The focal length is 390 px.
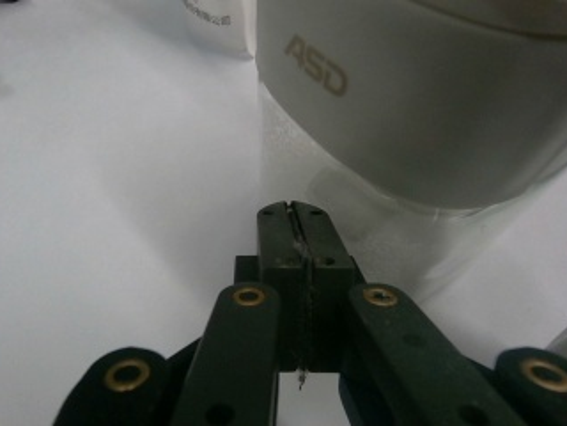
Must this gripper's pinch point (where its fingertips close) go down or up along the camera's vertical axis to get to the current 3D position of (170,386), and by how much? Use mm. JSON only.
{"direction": "down", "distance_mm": 19}

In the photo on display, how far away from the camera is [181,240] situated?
5.76 inches

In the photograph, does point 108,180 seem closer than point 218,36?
Yes

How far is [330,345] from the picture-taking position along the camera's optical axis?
80 mm

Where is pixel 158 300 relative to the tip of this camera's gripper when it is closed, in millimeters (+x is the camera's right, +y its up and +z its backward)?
(-45, -25, -20)

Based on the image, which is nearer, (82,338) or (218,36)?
(82,338)

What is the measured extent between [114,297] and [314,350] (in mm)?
85

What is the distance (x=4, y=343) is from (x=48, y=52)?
165 mm

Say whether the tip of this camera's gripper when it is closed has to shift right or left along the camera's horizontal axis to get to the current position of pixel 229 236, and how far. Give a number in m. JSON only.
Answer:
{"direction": "left", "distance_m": 0.022}

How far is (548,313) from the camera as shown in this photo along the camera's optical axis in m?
0.137

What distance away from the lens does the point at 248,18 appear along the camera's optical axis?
0.195 metres

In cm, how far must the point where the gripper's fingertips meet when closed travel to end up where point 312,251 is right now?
3.0

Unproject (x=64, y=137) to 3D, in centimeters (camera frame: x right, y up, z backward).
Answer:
(-10.3, 3.5, -17.3)

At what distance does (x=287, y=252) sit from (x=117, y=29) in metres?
0.207

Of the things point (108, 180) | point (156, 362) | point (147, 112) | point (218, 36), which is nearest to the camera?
point (156, 362)

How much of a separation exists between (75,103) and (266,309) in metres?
0.171

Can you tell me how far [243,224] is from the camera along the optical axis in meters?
0.151

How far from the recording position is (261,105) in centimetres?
17.3

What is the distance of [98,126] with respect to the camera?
0.178m

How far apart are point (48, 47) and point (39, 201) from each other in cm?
11.3

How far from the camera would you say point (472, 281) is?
0.142 metres

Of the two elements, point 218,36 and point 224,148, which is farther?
point 218,36

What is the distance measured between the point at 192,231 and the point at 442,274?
0.299 ft

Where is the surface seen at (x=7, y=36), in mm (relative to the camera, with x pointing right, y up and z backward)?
(-164, 105, -216)

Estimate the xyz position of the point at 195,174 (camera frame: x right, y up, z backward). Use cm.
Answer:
(-3.8, 1.6, -16.4)

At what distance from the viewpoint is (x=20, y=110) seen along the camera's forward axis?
0.182 meters

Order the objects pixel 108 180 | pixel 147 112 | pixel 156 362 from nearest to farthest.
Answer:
pixel 156 362 < pixel 108 180 < pixel 147 112
